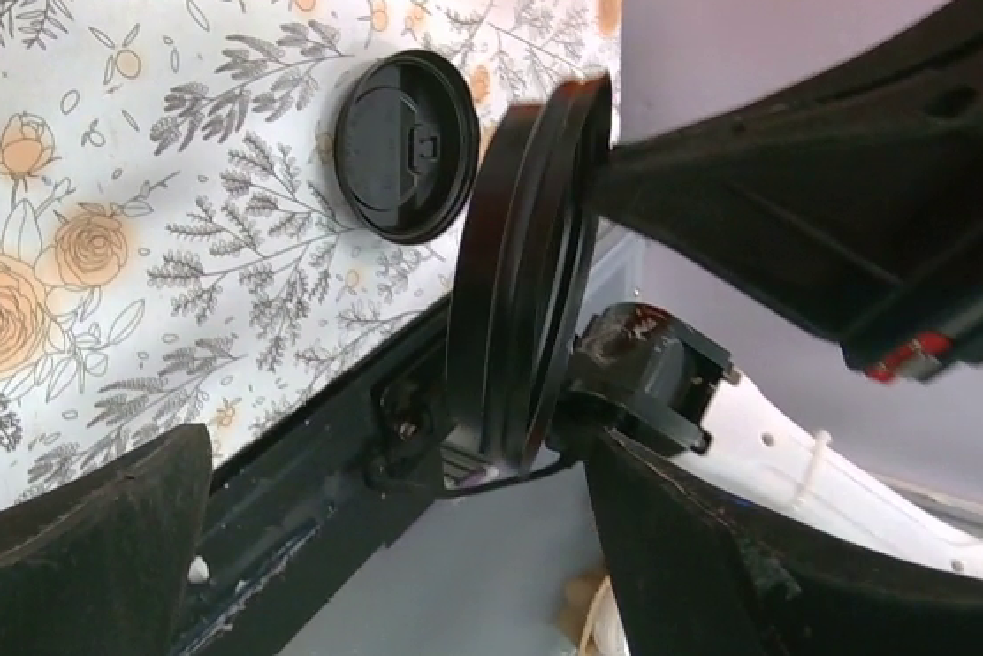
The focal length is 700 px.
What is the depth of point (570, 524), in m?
0.695
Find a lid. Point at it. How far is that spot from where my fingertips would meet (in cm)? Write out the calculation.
Where the fingertips would meet: at (398, 445), depth ≈ 14.9 cm
Lid: at (409, 138), depth ≈ 34.5 cm
Forward = object depth − fingertip depth = 34.5 − 14.9 = 19.6 cm
Right of the fingertips ≈ 0.3 cm
Down from the fingertips ≈ -12.9 cm
Straight-line distance = √(forward² + right² + down²) = √(19.6² + 0.3² + (-12.9)²) = 23.5 cm
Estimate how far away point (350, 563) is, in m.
0.414
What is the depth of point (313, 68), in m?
0.301
